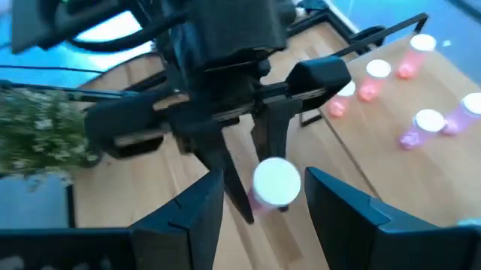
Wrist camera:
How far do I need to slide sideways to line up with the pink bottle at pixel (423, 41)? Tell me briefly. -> Around 21.1 centimetres right.
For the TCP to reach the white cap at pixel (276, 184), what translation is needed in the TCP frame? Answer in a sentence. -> The fingertips need to go 0.6 centimetres right, 1.4 centimetres down and 1.6 centimetres forward.
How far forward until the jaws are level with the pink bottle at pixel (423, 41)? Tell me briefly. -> Roughly 22.8 centimetres ahead of the tips.
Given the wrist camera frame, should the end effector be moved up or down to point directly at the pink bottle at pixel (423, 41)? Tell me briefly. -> Should be up.
